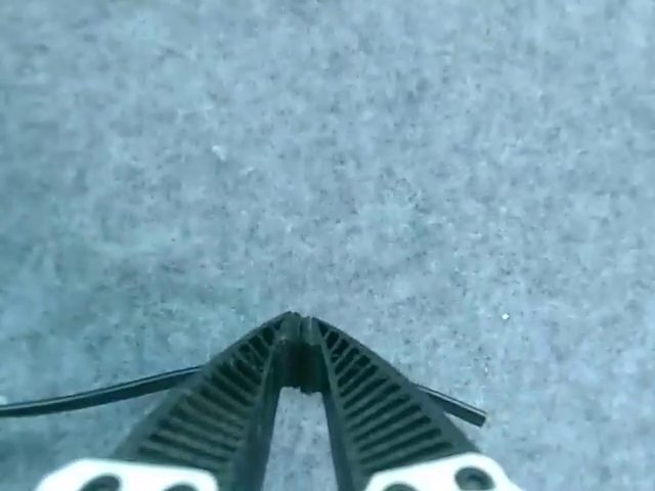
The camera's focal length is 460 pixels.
<question>Find the depth of the spot at <541, 202>.</question>
<answer>151 mm</answer>
<question>how far away is the spot at <626, 459> from the camera in this shot</question>
<answer>144 mm</answer>
<question>Depth estimate for the spot at <346, 300>, please.</question>
<answer>140 mm</answer>
<question>the spot at <165, 356> further from lens than the spot at <379, 35>
Yes or no?</question>
<answer>No</answer>
<question>What distance is the spot at <204, 33> from the camera at?</question>
<answer>147 mm</answer>
<question>Let me know the depth of the spot at <223, 157>.</question>
<answer>141 mm</answer>
<question>Let me check the distance from the spot at <541, 202> to the spot at <204, 33>.</question>
<answer>121 mm</answer>
